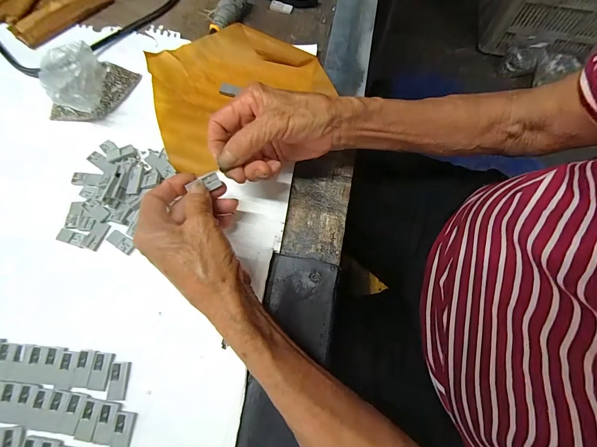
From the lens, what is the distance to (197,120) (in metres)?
0.322

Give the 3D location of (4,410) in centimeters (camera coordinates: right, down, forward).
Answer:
(-22.7, 14.5, 23.4)

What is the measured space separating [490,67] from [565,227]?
137.9cm

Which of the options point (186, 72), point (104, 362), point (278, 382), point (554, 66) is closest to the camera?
point (278, 382)

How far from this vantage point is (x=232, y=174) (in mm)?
253

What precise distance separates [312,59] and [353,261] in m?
0.304

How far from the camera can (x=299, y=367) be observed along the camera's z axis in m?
0.197

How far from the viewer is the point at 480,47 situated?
51.48 inches

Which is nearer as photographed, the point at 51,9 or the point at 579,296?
the point at 579,296

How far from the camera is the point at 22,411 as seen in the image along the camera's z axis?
0.769 ft

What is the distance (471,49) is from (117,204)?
1601mm

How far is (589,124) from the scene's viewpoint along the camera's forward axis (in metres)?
0.238

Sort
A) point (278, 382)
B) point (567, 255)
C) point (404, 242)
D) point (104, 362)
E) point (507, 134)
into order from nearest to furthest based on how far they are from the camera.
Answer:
point (278, 382)
point (567, 255)
point (104, 362)
point (507, 134)
point (404, 242)

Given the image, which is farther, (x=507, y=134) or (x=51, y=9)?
(x=51, y=9)

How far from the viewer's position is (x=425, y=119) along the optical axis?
277mm

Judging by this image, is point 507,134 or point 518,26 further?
point 518,26

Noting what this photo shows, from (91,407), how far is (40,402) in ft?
0.133

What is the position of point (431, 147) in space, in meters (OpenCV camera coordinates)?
(0.133, -0.076, 0.303)

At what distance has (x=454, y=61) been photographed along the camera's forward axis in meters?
1.268

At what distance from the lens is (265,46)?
35.5cm

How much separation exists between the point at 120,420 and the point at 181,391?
0.155ft

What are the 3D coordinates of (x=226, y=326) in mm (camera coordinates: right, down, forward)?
(-44, 63, 186)

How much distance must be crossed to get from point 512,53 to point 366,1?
3.988 feet
